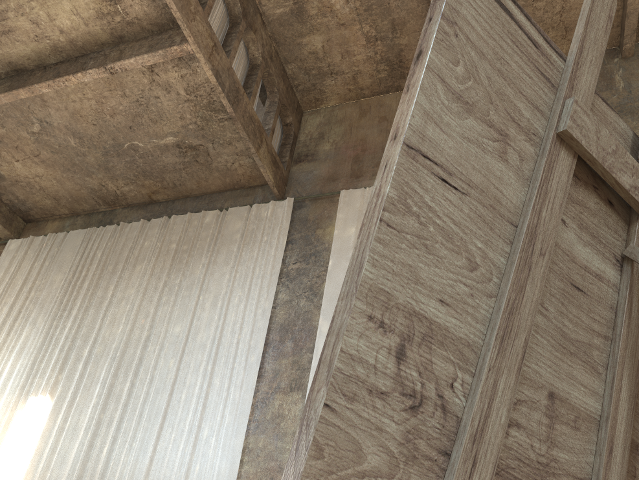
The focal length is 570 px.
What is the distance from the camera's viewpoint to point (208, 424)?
8.81 m

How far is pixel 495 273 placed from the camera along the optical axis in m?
0.54

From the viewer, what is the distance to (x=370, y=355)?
0.44m

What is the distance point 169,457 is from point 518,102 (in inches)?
361

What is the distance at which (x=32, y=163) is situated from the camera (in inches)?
508

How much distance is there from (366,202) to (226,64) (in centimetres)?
342

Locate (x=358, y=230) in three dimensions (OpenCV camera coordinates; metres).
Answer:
(0.70, -0.15, 10.44)

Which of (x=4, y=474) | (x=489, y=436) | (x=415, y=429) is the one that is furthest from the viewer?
(x=4, y=474)

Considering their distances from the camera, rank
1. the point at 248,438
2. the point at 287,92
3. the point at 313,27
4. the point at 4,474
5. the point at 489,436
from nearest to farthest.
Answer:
the point at 489,436 → the point at 248,438 → the point at 4,474 → the point at 313,27 → the point at 287,92

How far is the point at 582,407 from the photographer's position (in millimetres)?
580

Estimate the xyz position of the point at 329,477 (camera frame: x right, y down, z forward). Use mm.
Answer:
(8, 171, 392)

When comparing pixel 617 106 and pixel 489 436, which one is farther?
pixel 617 106

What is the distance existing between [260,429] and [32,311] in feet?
21.2

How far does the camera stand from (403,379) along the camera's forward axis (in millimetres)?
450

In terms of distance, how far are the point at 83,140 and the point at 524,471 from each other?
12872mm

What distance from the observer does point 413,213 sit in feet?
1.62

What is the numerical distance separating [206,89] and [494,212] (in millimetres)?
10723

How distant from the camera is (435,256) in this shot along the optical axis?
1.64ft

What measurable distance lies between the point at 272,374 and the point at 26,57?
721 centimetres

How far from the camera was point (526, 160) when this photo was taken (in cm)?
60

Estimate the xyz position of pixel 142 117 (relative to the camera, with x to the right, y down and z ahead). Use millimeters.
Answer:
(-3423, -2338, 11428)

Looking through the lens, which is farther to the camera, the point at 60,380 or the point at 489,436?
the point at 60,380

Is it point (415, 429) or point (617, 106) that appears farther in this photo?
point (617, 106)
